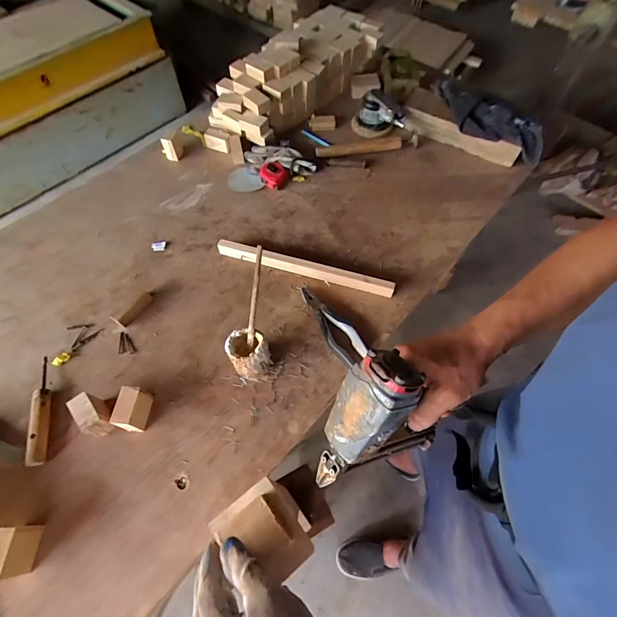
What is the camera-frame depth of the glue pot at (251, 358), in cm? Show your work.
Opposite edges: (246, 328), (246, 380)
True span across the view: about 9.0 cm
Span in pixels = 380 - 328 = 52 px
Focal length: about 350 px
Depth = focal length * true span / span in pixels = 350 * 9.0 / 52 = 60.6 cm
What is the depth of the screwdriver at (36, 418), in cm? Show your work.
Opposite edges: (46, 356), (35, 466)
True span across the view: about 18.8 cm
Span in pixels = sqrt((46 - 35)^2 + (466 - 356)^2) = 111 px
Depth = focal length * true span / span in pixels = 350 * 18.8 / 111 = 59.3 cm
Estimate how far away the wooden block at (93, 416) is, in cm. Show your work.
Opposite edges: (79, 393), (104, 436)
True span across the view: about 8.1 cm
Span in pixels = sqrt((104 - 79)^2 + (436 - 393)^2) = 50 px
Depth = focal length * true span / span in pixels = 350 * 8.1 / 50 = 56.7 cm
